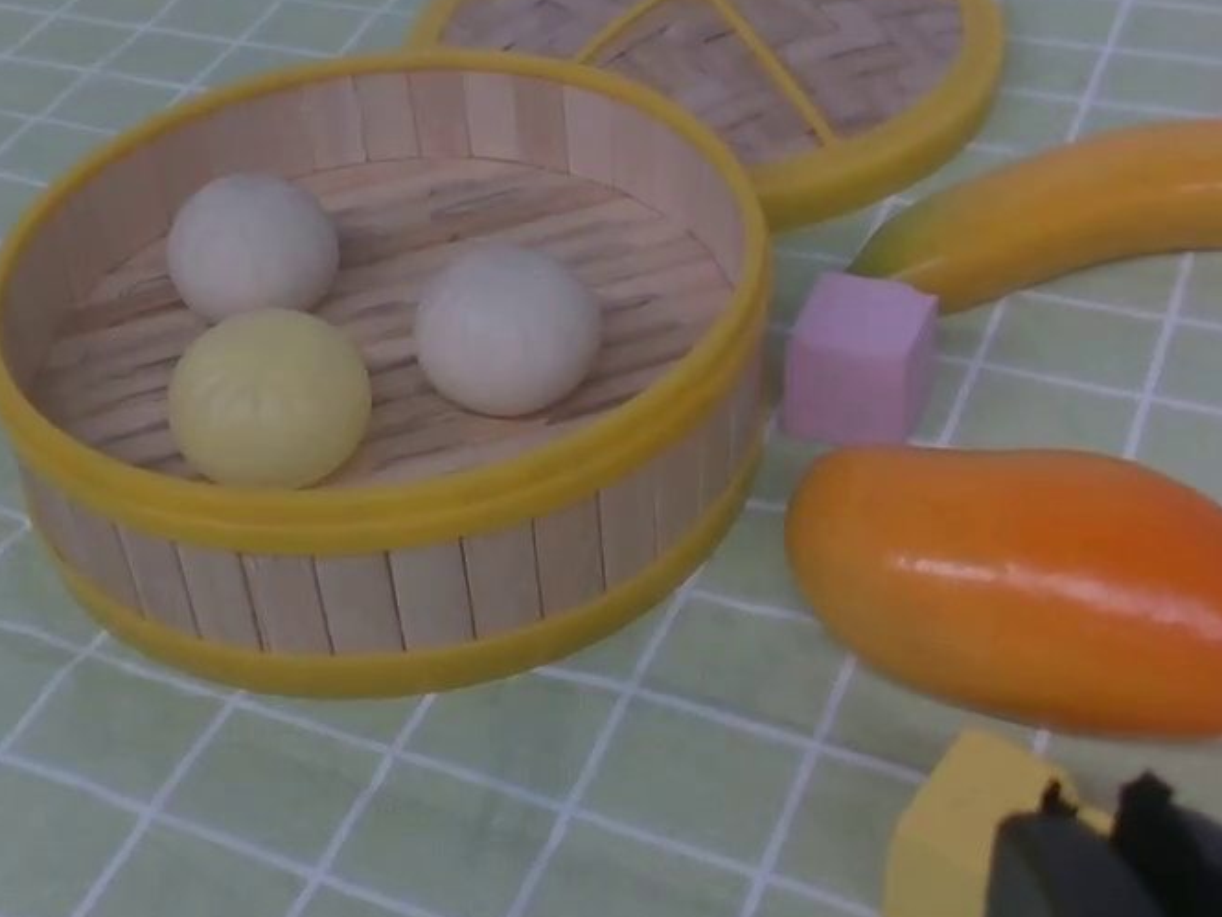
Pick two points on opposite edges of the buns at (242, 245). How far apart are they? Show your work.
Physical span: about 5.1 cm
Opposite edges: (167, 255), (335, 233)
Span in pixels = sqrt((335 - 167)^2 + (255 - 233)^2) = 169 px
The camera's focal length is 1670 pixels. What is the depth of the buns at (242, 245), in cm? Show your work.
Distance = focal length * physical span / span in pixels = 1670 * 5.1 / 169 = 50.4 cm
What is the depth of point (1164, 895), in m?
0.10
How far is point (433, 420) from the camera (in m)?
0.47
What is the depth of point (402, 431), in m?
0.46
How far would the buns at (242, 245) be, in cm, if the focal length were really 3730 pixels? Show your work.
Distance = focal length * physical span / span in pixels = 3730 * 5.1 / 169 = 112.6 cm
